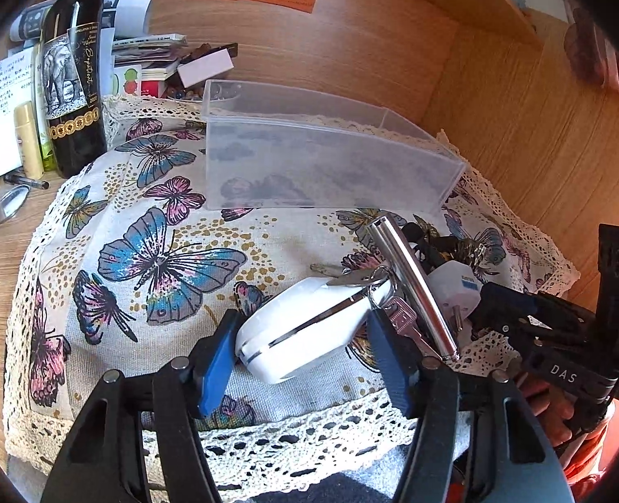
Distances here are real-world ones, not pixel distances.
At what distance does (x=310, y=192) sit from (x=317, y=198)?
0.41 inches

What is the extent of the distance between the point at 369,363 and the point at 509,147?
1.430 ft

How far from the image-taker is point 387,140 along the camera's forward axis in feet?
0.568

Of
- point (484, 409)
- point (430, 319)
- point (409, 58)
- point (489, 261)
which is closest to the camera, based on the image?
point (484, 409)

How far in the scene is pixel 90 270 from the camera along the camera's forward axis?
0.106 m

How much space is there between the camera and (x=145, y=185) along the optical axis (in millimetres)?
178

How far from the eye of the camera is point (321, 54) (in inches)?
13.06

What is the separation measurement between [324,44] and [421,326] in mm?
440

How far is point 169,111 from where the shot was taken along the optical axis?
0.782 ft

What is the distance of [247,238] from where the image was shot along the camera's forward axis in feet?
0.546

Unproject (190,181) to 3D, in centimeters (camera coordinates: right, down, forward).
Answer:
(-10.1, -5.9, 19.0)

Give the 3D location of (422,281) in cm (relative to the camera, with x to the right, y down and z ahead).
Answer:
(5.3, 1.4, 10.9)

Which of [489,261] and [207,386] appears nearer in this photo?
[207,386]

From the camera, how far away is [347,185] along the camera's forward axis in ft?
0.658

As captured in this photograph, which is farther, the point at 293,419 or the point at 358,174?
the point at 358,174

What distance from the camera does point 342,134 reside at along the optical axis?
0.158 m

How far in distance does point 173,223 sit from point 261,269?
0.074 meters
